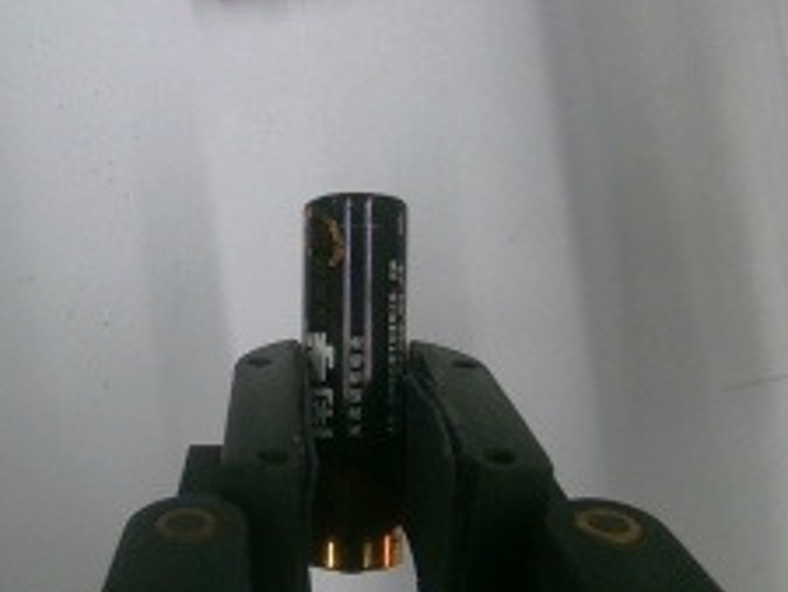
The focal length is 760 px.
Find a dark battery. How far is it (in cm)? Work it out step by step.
Pixel: (351, 222)
Opposite edges: (355, 194), (355, 569)
Span in pixels = 569 - 194 = 375 px
Physical span ≈ 5.0 cm
Depth = focal length * physical span / span in pixels = 760 * 5.0 / 375 = 10.1 cm
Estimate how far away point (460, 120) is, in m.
0.167
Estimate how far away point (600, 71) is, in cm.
16.6
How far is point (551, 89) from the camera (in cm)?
16.7
